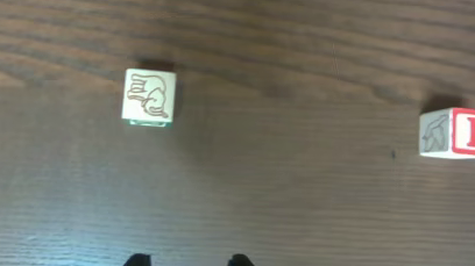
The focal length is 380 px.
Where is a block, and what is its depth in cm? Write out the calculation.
Pixel: (455, 136)
Endpoints: (457, 108), (457, 158)
Apparent span = 158 − 108 = 50 px
Physical span ≈ 3.2 cm
Distance = focal length × physical span ÷ apparent span = 380 × 3.2 ÷ 50 = 24.3 cm
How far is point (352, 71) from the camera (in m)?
0.267
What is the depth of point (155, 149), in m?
0.253
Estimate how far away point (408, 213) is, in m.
0.262
